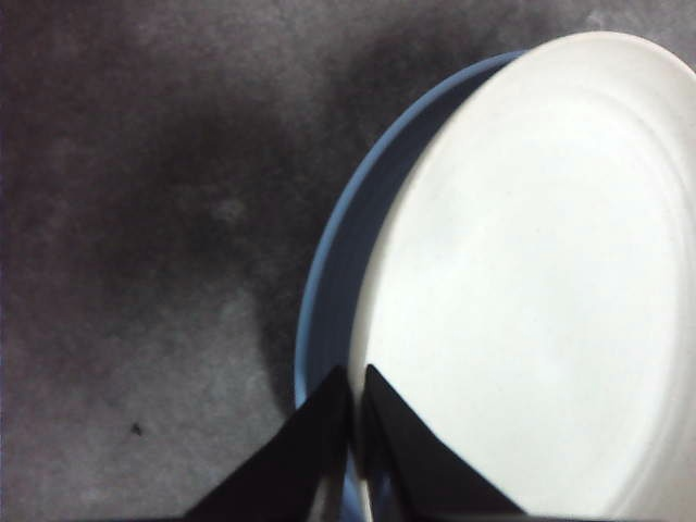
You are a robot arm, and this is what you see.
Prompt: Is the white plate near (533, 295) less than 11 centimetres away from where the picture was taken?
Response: no

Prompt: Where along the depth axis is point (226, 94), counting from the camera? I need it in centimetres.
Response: Somewhere near 14.8 centimetres.

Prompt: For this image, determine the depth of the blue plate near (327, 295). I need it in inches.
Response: It's roughly 6.4 inches from the lens.

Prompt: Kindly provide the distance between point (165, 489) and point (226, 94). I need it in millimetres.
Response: 121 millimetres or so.

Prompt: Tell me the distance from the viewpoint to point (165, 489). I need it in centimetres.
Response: Close to 15.1 centimetres.

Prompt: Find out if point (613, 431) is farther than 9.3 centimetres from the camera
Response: yes

